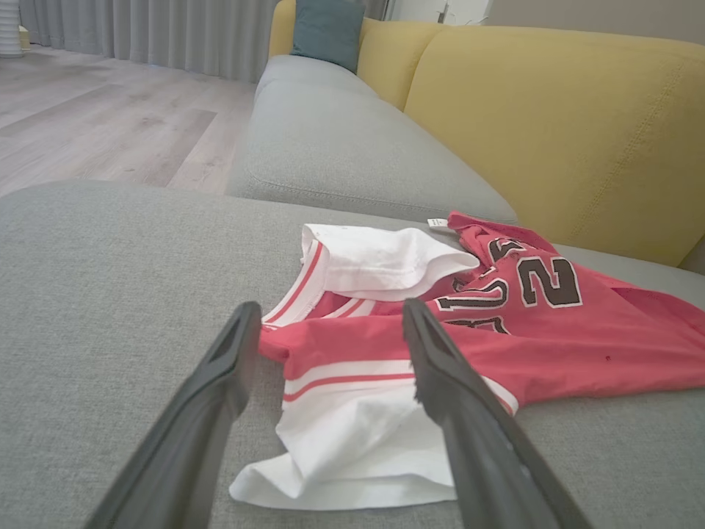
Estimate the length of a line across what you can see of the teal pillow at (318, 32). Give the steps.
Actual size ≈ 42.9 cm
Opposite edges: (294, 29), (358, 37)
Size in the image = √((358 − 294)² + (37 − 29)²) = 64 px
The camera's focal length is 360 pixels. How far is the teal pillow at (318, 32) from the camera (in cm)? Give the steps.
Depth = focal length × actual size / size in the image = 360 × 42.9 / 64 = 241.3 cm
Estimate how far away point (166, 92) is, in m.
2.33
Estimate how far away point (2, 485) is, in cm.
14.6
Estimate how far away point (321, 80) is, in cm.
148.8
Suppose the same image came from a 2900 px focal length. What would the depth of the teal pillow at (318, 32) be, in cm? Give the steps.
Depth = focal length × actual size / size in the image = 2900 × 42.9 / 64 = 1943.9 cm
